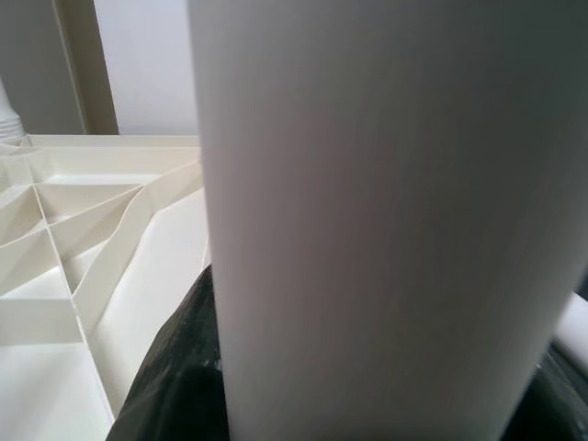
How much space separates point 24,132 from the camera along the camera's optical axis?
40.8 cm

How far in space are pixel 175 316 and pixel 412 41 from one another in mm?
62

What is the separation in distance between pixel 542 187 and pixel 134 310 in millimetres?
226

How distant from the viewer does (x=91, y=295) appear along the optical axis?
22.4cm

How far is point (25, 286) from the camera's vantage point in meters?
0.231

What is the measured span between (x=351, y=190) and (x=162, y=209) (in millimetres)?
313

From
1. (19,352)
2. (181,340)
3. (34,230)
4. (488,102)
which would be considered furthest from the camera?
(34,230)

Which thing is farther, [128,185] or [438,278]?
[128,185]

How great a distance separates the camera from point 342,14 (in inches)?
1.63

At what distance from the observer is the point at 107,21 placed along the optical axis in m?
0.427

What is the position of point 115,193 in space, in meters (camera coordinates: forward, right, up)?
(0.350, -0.170, 0.020)

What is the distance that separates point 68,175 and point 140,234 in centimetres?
15.8

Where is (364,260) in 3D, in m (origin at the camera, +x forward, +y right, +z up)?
(0.052, 0.010, -0.006)

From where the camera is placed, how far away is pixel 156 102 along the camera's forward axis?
0.460 metres

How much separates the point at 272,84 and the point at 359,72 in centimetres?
1.1

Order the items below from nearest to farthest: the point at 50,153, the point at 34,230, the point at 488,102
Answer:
the point at 488,102 < the point at 34,230 < the point at 50,153

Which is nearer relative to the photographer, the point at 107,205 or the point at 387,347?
the point at 387,347

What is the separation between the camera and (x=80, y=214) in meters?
0.289

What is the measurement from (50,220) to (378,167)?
33.2 cm

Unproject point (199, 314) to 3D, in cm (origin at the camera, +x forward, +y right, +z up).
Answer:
(6.8, -1.8, -1.8)

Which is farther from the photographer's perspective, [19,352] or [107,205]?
[107,205]

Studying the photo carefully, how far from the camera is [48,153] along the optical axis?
1.295 ft

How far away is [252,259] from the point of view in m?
0.058
